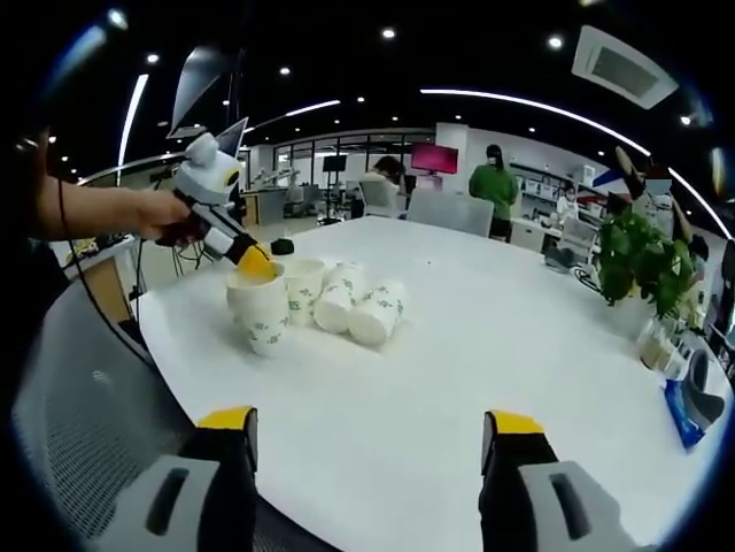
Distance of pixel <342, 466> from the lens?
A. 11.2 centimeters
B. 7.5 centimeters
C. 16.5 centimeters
C
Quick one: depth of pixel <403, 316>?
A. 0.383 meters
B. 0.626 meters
A
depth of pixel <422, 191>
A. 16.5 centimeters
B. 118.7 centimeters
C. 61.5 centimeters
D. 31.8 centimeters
B
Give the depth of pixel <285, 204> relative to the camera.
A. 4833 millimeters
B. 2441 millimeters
A
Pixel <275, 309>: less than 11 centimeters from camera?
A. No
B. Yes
A
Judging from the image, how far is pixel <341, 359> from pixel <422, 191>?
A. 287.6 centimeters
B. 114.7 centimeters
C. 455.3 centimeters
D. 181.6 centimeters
B
